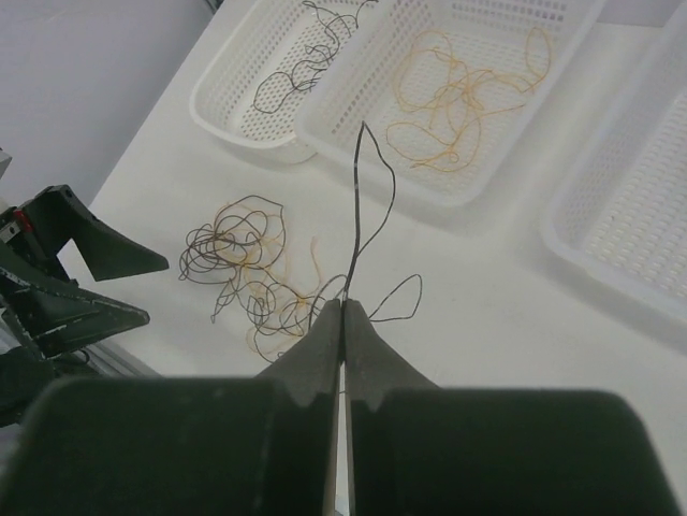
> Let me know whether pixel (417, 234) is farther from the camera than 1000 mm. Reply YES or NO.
NO
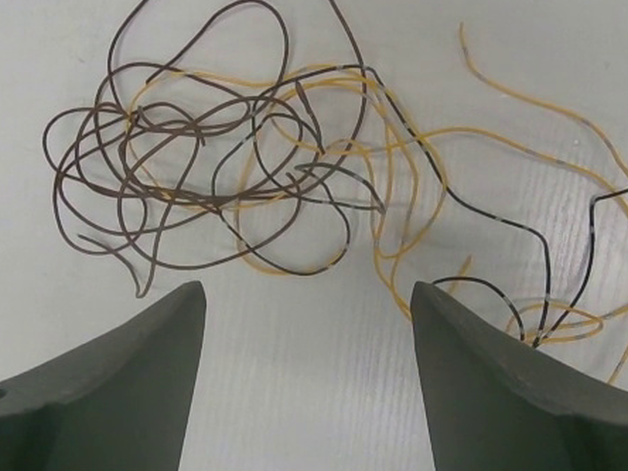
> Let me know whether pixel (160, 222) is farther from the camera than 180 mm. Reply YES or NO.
YES
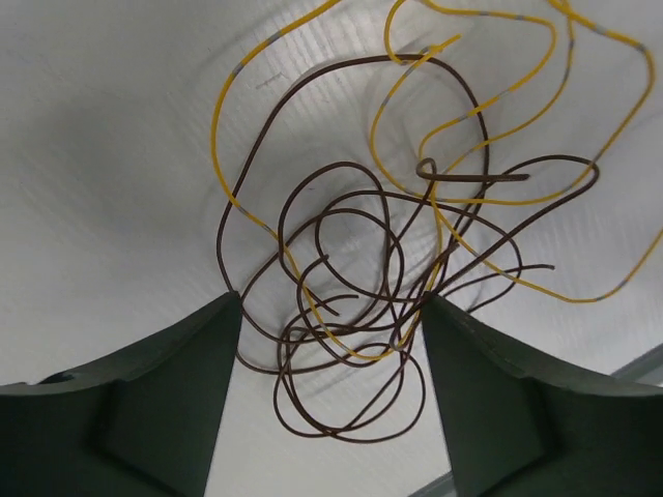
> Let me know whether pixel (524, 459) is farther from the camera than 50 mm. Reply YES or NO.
YES
